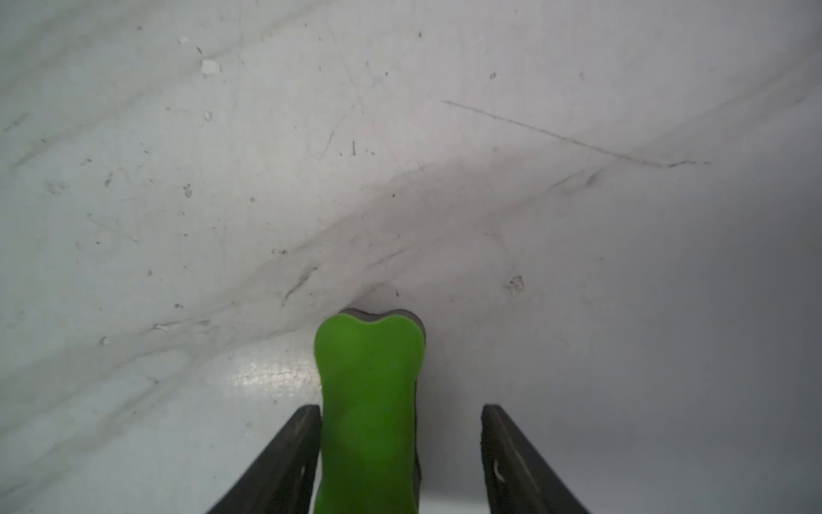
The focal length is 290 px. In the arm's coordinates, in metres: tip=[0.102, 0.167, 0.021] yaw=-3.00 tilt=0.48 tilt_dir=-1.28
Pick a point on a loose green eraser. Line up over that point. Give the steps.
Loose green eraser: at (369, 401)
Spot straight below the gripper: (402, 421)
Gap right in the image ≈ -0.010 m
Gap up in the image ≈ 0.009 m
Image right, in the arm's axes = (cos(yaw), sin(yaw)) = (cos(-3.00), sin(-3.00)) = (-0.990, -0.141)
Image up, in the arm's axes = (-sin(yaw), cos(yaw)) = (0.141, -0.990)
Move = gap right × image right + gap up × image up = -0.010 × (-0.990, -0.141) + 0.009 × (0.141, -0.990) = (0.011, -0.007) m
Goal = tip + move = (0.102, 0.167) + (0.011, -0.007) = (0.113, 0.160) m
Length of the move = √(0.011² + (-0.007)²) = 0.013 m
Lined up before the move (within 0.02 m)? 0.013 < 0.02, so yes
